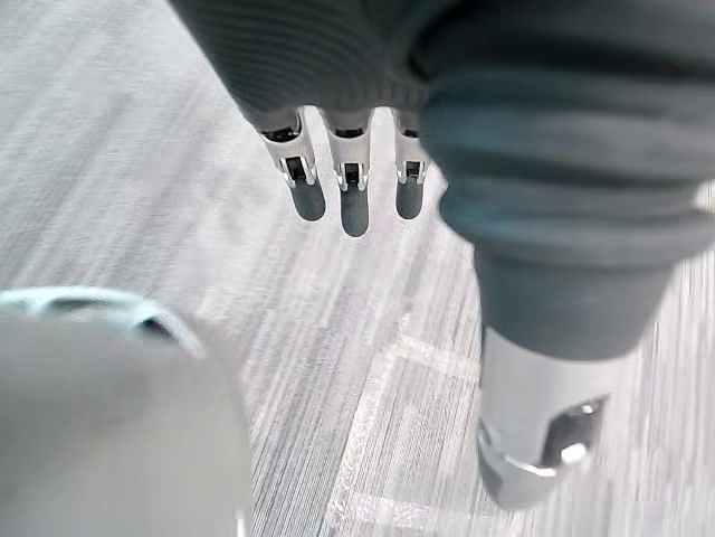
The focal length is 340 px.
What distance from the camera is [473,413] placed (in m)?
0.65

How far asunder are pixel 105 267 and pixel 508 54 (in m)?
0.54

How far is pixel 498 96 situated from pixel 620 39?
0.01 meters

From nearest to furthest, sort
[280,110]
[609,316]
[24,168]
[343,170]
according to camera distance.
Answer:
1. [609,316]
2. [280,110]
3. [343,170]
4. [24,168]

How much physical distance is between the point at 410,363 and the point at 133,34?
0.67m

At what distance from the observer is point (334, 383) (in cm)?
54.4

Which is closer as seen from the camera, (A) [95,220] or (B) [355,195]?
(B) [355,195]

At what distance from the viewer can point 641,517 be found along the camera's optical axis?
815 millimetres

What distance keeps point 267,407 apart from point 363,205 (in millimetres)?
416

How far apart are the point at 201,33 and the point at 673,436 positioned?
1315 mm

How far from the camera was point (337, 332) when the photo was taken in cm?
55.8

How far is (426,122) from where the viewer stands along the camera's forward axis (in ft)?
0.17

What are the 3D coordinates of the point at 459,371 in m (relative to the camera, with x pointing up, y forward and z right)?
(-0.181, 0.649, 0.178)

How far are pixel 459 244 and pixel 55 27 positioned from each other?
2.368 feet

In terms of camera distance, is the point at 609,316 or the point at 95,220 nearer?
the point at 609,316

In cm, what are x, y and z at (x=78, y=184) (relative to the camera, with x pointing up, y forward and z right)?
(12.2, 44.0, -37.7)

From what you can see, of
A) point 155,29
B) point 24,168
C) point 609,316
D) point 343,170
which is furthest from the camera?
point 155,29

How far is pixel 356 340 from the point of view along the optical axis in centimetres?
57.0

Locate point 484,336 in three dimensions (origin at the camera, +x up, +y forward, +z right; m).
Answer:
(-0.011, 0.065, 0.022)

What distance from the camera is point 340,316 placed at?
0.56 metres

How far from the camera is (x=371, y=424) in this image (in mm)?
560

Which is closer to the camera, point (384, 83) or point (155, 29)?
point (384, 83)

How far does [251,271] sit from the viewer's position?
1.690ft
